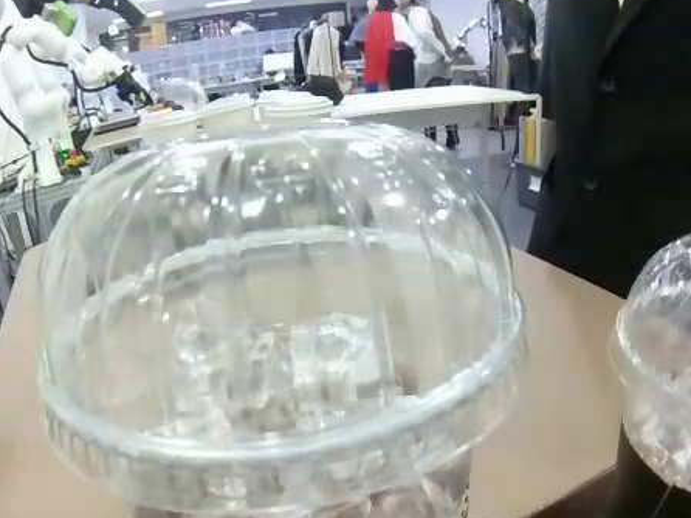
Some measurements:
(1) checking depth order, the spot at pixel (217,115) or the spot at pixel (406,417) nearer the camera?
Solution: The closer one is the spot at pixel (406,417).
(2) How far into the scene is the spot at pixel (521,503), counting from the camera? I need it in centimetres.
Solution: That's 28.4 centimeters.
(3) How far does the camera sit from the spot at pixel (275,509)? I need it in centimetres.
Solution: Estimated at 7.9 centimeters.
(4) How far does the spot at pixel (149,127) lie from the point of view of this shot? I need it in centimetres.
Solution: Maybe 76.1 centimeters.
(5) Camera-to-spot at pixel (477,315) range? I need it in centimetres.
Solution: About 9.2 centimeters from the camera.
